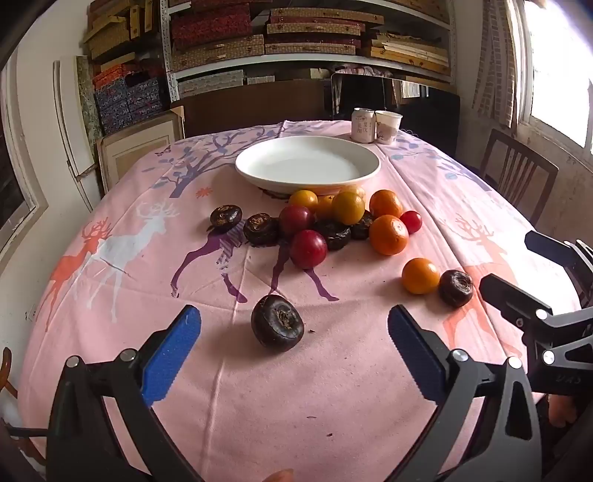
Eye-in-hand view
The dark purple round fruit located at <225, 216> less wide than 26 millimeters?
no
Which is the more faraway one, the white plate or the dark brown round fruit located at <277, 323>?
the white plate
